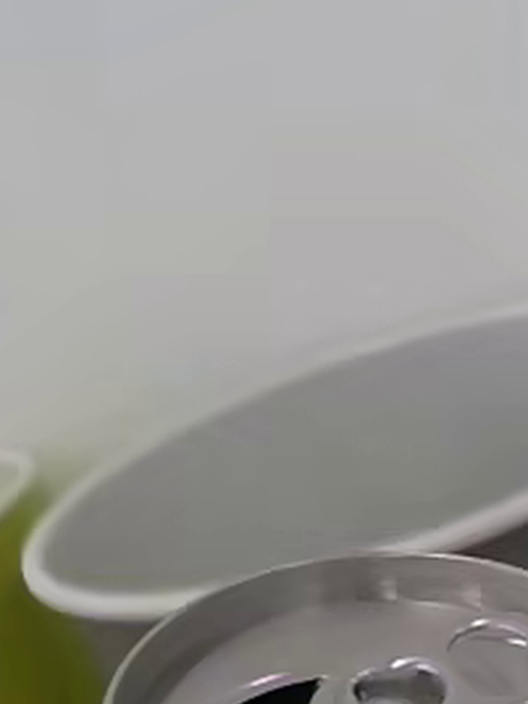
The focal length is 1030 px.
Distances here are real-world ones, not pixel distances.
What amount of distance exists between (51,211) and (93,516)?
0.446 feet

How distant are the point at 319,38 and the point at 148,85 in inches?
2.58

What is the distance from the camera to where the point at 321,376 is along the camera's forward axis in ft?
1.297

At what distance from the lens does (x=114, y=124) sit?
400mm

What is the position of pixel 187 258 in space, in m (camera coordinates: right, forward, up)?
(-0.028, 0.407, 0.035)

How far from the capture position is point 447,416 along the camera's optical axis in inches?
15.23

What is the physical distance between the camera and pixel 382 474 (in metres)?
0.396

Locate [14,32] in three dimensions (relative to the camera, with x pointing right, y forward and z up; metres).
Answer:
(-0.090, 0.403, 0.116)

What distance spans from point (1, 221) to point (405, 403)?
172mm

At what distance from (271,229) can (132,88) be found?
0.071 metres

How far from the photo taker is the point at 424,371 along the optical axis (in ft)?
1.271

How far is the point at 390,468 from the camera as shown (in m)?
0.395

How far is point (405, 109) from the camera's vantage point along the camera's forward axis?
14.71 inches

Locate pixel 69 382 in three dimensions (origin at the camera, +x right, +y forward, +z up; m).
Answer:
(-0.078, 0.432, -0.013)

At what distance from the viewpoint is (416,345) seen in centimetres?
38.8

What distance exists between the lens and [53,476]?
17.53 inches

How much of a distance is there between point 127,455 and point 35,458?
0.097 meters

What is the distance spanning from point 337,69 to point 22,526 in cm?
19.5
